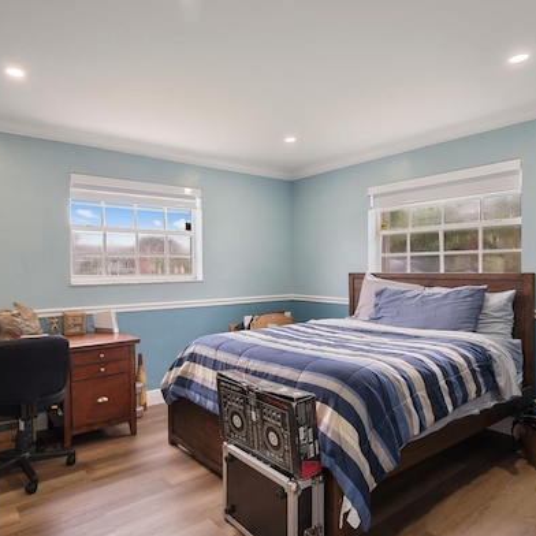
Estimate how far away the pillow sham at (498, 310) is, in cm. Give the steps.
Endpoints: (510, 289), (509, 338)
Actual size: about 35.3 cm
Size in pixels = sqrt((510 - 509)^2 + (338 - 289)^2) = 49 px
Focal length: about 410 px
Depth = focal length * actual size / size in pixels = 410 * 35.3 / 49 = 295.4 cm
